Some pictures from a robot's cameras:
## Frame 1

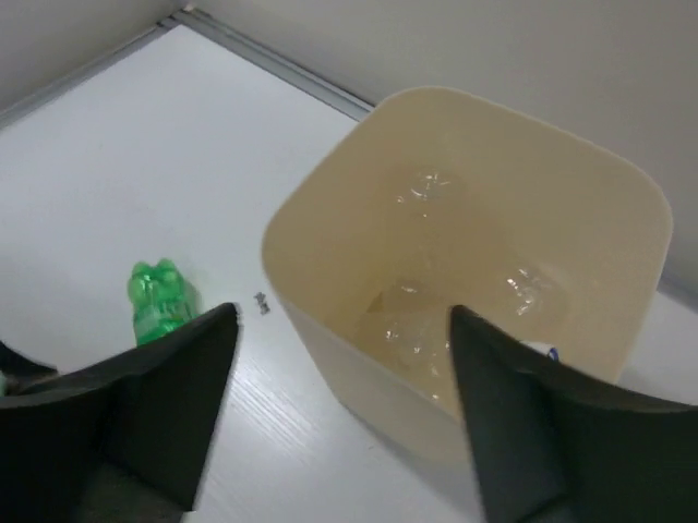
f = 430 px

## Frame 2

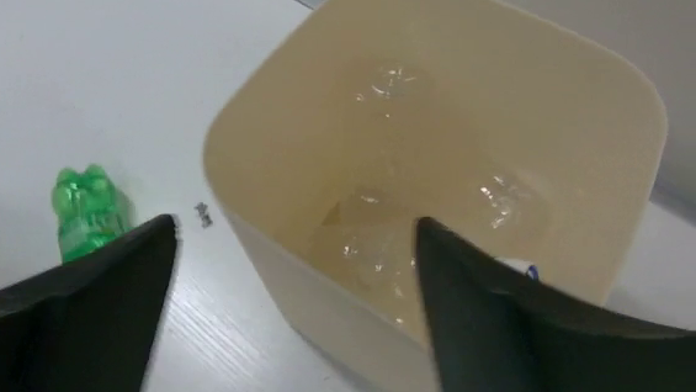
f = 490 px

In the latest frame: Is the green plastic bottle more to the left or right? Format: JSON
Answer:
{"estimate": "left"}
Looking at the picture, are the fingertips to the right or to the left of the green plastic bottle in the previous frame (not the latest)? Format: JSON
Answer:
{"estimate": "right"}
